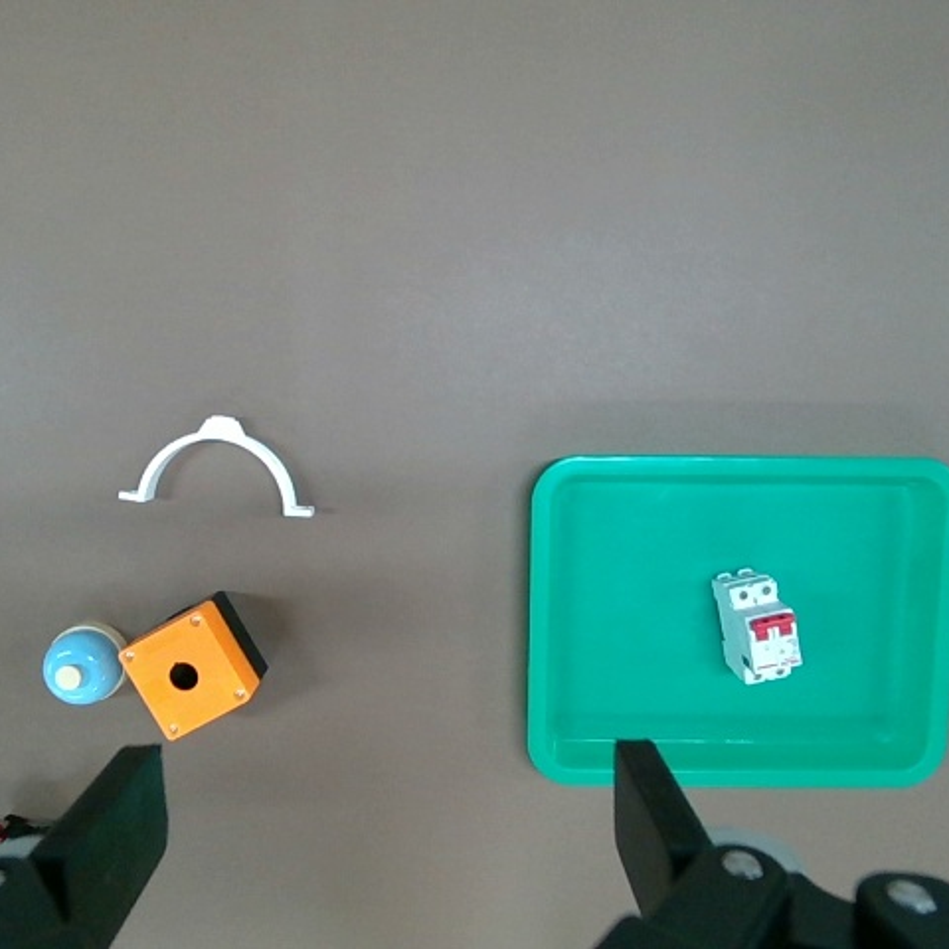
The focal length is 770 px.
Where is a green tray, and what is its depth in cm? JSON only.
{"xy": [855, 534], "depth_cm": 60.9}
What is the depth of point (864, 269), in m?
0.586
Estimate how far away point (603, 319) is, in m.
0.593
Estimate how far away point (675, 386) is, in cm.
59.8
